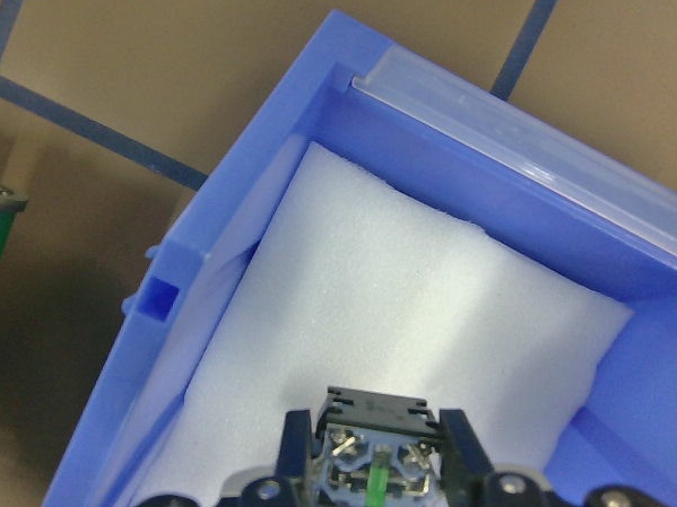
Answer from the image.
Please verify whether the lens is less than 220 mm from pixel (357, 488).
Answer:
yes
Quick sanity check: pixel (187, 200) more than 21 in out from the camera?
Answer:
no
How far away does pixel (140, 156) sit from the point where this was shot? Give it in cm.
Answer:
26.5
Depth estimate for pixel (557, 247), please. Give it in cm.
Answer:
23.4
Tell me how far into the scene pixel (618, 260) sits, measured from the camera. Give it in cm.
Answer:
22.2
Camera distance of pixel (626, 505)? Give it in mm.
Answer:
101
